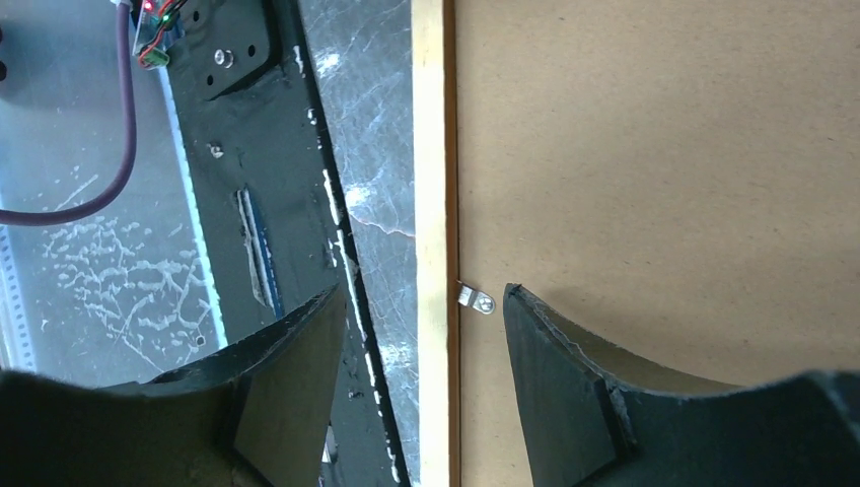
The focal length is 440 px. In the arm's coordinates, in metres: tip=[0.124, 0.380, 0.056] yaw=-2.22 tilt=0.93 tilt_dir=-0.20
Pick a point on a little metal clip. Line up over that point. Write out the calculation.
Little metal clip: pixel (475, 298)
Going straight down, the gripper lands at: (478, 275)
Offset right in the image ~ -0.001 m
Offset up in the image ~ -0.010 m
Image right, in the arm's axes = (cos(yaw), sin(yaw)) = (cos(-2.22), sin(-2.22)) = (-0.605, -0.797)
Image up, in the arm's axes = (-sin(yaw), cos(yaw)) = (0.797, -0.605)
Move = offset right * image right + offset up * image up = -0.001 * (-0.605, -0.797) + (-0.010) * (0.797, -0.605) = (-0.007, 0.007) m
New position = tip + move = (0.124, 0.380) + (-0.007, 0.007) = (0.117, 0.387) m
Length of the move = sqrt((-0.007)**2 + 0.007**2) = 0.010 m
Lined up before the move (within 0.02 m)? 0.010 < 0.02, so yes
